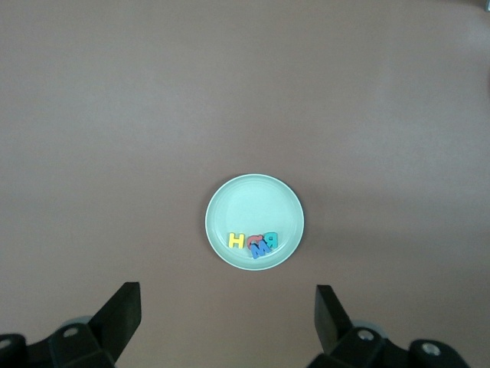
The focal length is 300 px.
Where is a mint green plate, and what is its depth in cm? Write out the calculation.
Pixel: (253, 205)
Edges: (205, 222), (303, 222)
Apparent span = 303 - 205 = 98 px
True span ≈ 20.0 cm
Depth = focal length × true span / apparent span = 300 × 20.0 / 98 = 61.2 cm
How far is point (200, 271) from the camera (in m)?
0.638
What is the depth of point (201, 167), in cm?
61.1
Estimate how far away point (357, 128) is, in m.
0.609
